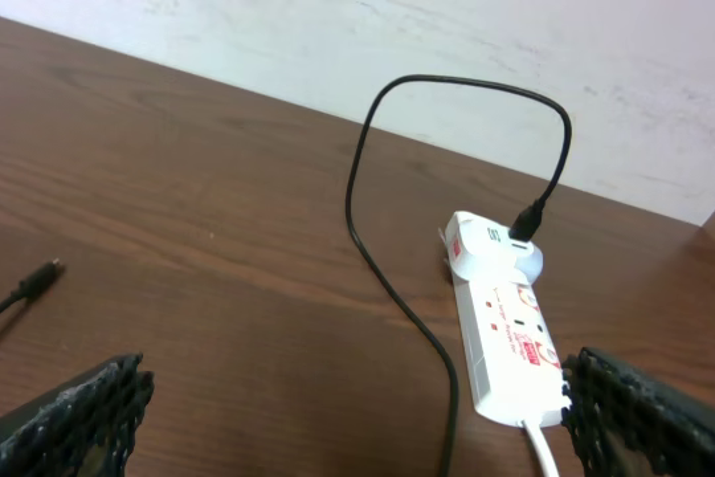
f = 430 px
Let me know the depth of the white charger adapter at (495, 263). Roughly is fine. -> 32 centimetres
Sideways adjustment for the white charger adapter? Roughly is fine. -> 11 centimetres right
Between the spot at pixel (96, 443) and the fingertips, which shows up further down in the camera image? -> the spot at pixel (96, 443)
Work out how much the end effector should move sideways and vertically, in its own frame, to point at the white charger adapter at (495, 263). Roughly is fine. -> 11 centimetres right, 8 centimetres down
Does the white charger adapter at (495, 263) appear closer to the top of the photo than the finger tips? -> yes
